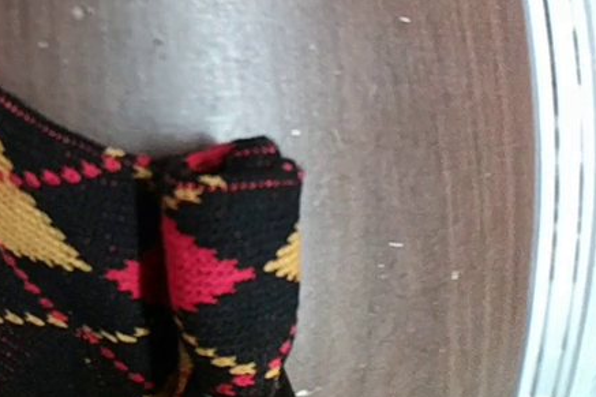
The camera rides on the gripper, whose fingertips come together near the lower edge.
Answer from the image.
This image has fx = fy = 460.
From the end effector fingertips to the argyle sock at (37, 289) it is 5 cm.
